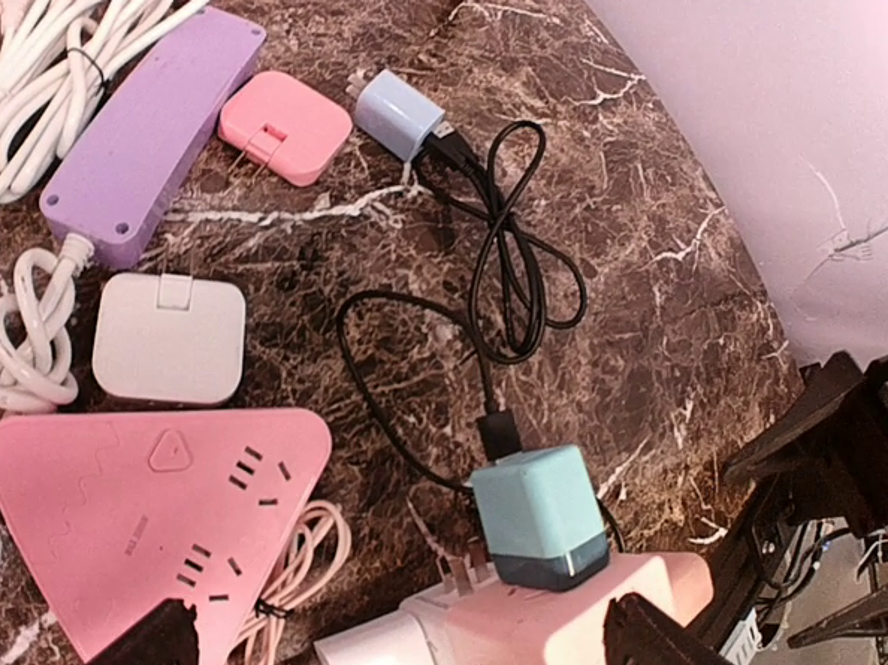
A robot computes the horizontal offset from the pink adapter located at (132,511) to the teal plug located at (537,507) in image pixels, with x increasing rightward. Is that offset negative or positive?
positive

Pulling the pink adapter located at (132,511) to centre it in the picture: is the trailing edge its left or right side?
left

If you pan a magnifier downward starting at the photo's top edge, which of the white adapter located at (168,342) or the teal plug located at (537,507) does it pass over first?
the white adapter

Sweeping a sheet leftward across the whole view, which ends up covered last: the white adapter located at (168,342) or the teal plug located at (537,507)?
the white adapter

